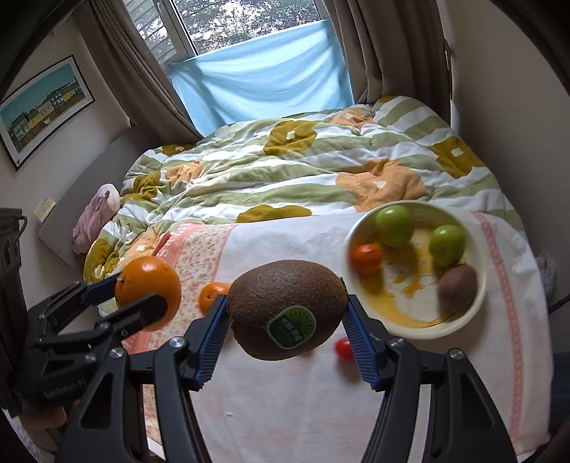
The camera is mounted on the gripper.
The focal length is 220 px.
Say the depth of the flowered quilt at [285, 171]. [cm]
It's roughly 76.7 cm from the lens.
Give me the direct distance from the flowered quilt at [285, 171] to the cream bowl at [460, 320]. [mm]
Close to 716 mm.
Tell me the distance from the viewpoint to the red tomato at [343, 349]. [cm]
I'd estimate 20.4 cm.
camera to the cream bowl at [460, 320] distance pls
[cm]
Approximately 16.9 cm.
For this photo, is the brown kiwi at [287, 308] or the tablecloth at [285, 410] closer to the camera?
the brown kiwi
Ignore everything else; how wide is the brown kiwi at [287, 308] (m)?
Just about 0.057 m.
